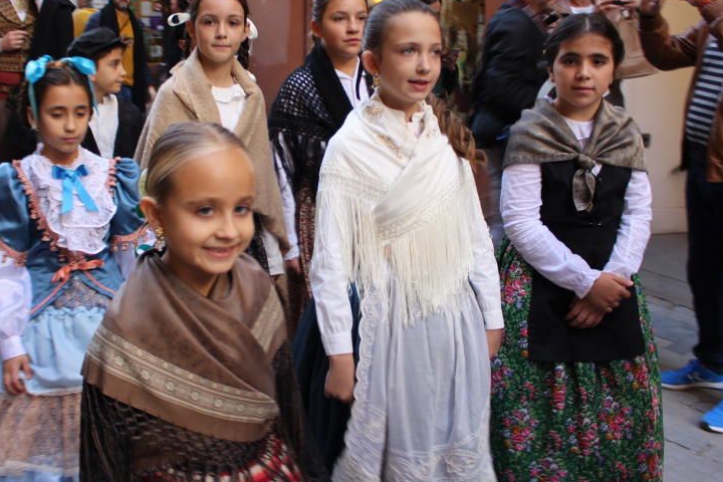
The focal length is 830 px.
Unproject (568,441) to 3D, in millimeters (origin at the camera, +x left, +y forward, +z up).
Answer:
(-638, 2622, -618)

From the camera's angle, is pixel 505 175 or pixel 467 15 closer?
pixel 505 175

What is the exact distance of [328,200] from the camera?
2383 mm

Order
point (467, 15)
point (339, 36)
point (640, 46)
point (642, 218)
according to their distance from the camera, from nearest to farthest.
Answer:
point (642, 218) < point (339, 36) < point (640, 46) < point (467, 15)

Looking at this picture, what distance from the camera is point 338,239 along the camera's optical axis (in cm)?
236

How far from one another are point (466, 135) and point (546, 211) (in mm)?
411

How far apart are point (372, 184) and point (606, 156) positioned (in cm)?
83

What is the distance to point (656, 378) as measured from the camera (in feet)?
9.12

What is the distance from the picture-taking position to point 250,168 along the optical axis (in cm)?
175

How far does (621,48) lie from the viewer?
278cm

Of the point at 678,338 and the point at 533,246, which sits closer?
the point at 533,246

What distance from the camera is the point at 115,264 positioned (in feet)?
9.25

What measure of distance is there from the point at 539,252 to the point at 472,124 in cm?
161

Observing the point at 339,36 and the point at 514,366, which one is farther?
the point at 339,36

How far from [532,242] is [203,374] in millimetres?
1328

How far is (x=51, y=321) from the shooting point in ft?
8.60

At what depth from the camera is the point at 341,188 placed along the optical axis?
7.82 ft

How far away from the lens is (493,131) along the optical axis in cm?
404

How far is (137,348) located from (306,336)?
102 centimetres

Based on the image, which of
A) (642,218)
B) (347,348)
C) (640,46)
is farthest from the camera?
(640,46)

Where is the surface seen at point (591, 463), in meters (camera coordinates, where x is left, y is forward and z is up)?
(-0.71, 2.62, -0.68)

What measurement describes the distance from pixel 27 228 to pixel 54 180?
185 millimetres

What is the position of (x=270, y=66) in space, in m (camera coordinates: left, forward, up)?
(1.10, 9.89, 2.11)
